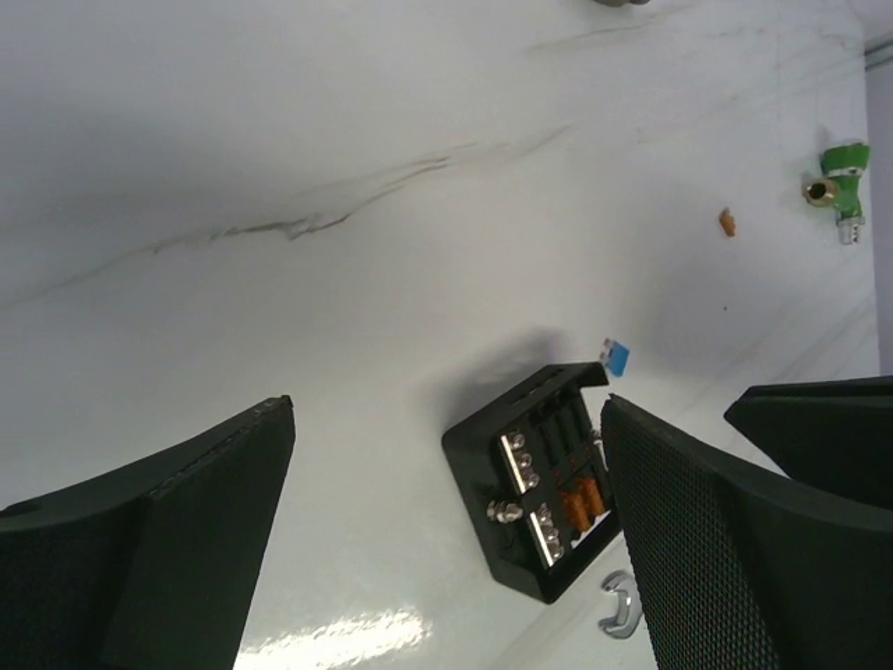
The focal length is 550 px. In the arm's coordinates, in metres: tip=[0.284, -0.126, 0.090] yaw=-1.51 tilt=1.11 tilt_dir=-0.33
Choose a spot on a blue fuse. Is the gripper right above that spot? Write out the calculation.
Blue fuse: at (616, 355)
Spot straight below the gripper: (301, 398)
Gap right in the picture ≈ 0.200 m
Gap up in the picture ≈ 0.025 m
Picture right, in the arm's axes = (cos(yaw), sin(yaw)) = (cos(-1.51), sin(-1.51)) = (0.061, -0.998)
Picture up, in the arm's axes = (-sin(yaw), cos(yaw)) = (0.998, 0.061)
Move = gap right × picture right + gap up × picture up = 0.200 × (0.061, -0.998) + 0.025 × (0.998, 0.061) = (0.037, -0.198) m
Target = tip + move = (0.284, -0.126) + (0.037, -0.198) = (0.321, -0.324) m
Distance to move = √(0.037² + (-0.198)²) = 0.201 m
Lined up (within 0.02 m)? 0.201 ≥ 0.02, so no
